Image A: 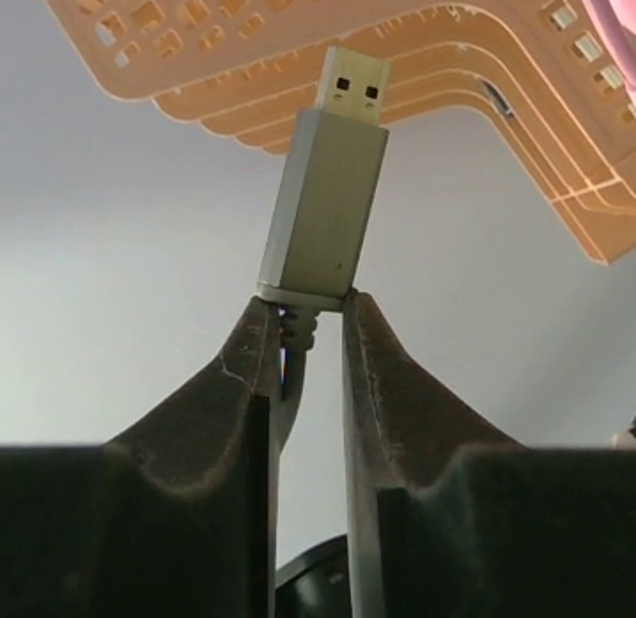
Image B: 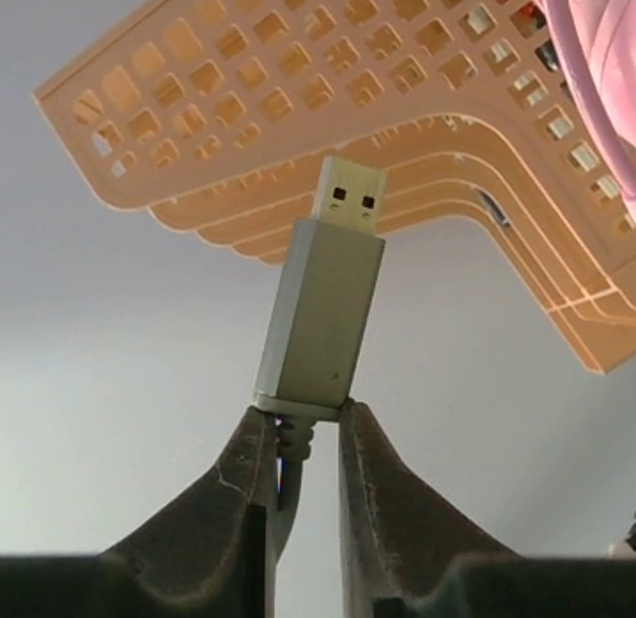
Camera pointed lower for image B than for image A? no
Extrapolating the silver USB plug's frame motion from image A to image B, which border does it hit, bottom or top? bottom
